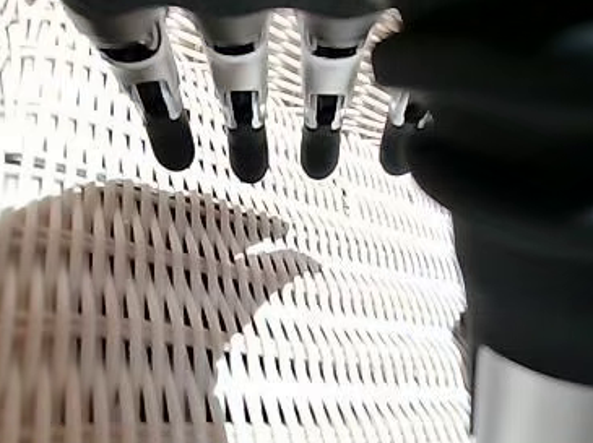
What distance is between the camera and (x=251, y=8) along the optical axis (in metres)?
0.072

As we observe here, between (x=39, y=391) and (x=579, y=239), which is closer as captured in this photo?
(x=579, y=239)

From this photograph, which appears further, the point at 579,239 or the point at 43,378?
the point at 43,378

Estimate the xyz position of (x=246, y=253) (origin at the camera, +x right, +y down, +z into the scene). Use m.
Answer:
(-0.019, 0.012, 0.191)

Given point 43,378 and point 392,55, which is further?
point 43,378

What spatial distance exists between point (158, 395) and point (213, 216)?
0.101 m

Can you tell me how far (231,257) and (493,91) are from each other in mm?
139

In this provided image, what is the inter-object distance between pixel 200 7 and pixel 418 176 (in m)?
0.037

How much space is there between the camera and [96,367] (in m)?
0.146

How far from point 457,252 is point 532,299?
0.036 ft

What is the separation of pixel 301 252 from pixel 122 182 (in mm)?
87

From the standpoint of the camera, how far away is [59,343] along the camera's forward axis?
145mm

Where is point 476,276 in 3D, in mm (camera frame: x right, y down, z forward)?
(23, 7, 68)

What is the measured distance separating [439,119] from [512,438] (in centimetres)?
3.8

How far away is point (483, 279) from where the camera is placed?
0.221ft

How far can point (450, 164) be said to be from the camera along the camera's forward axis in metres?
0.064

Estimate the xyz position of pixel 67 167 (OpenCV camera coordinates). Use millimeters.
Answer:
(-70, -16, 156)

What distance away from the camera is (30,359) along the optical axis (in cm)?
13.8

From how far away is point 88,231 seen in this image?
168 millimetres

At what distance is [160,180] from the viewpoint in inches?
7.02

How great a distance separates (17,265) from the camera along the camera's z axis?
149 mm
